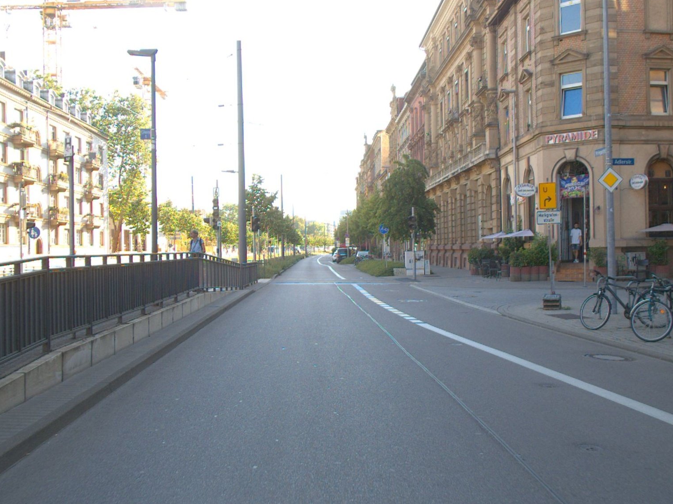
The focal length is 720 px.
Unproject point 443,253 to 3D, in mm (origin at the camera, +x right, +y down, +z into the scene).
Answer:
(8499, 110, 57113)

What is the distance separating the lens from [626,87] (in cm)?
3041

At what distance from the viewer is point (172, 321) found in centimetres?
1314

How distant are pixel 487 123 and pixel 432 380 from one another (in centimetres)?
3340

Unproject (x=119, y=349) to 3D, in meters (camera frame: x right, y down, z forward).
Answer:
(-2.91, 1.25, 9.61)

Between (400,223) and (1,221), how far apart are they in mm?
33609

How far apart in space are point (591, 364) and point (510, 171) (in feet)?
94.2

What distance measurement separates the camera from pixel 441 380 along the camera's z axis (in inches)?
338

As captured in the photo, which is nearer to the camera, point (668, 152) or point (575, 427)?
point (575, 427)

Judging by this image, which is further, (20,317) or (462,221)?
(462,221)

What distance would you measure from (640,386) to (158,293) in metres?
8.13

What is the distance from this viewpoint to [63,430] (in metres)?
5.95

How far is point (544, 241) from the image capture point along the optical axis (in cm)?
3151

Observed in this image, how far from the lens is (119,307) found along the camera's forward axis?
33.3ft

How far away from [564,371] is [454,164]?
136ft

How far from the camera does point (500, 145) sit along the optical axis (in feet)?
129

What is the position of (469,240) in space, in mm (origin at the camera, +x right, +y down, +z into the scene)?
(8768, -705, 47527)

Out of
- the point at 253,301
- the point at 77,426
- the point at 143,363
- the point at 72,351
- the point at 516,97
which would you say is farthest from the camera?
the point at 516,97

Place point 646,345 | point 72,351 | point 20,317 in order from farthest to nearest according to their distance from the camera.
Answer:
point 646,345 > point 72,351 > point 20,317

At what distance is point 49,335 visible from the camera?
7.45 metres

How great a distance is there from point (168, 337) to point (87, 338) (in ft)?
9.44

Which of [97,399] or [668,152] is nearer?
[97,399]

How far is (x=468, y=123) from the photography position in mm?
47755
